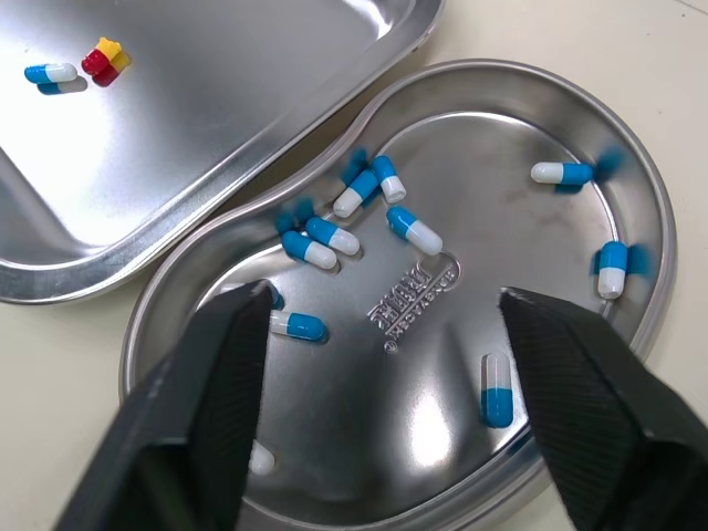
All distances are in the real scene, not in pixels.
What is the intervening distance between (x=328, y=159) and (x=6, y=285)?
0.107 m

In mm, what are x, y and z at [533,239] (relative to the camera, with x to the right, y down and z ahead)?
(62, -10, 151)

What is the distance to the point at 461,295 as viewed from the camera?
0.477 feet

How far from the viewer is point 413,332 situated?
142 millimetres

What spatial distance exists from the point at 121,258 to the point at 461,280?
11.0cm

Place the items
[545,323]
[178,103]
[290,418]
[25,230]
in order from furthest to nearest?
[178,103], [25,230], [290,418], [545,323]

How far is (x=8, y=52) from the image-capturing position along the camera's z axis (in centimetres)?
20.2

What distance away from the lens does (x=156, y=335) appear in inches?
5.04

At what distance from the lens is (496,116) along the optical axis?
16.7cm

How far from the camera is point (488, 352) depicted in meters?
0.138

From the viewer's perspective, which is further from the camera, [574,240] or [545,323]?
[574,240]

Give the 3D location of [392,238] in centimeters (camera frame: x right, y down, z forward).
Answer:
(1.3, -1.0, 15.4)

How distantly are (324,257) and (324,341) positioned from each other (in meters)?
0.028

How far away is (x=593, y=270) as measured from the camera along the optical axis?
5.72 inches

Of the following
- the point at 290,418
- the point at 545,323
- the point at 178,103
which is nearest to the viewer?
the point at 545,323

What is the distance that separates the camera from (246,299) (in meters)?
0.088

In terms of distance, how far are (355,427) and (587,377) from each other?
0.081 meters

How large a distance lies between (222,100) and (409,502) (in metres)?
0.169

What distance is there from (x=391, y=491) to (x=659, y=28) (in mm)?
223

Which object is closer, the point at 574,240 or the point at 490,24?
the point at 574,240

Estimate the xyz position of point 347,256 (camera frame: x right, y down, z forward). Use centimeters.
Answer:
(-0.3, -0.4, 15.2)

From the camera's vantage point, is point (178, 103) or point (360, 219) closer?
point (360, 219)

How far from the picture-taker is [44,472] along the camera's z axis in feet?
0.436
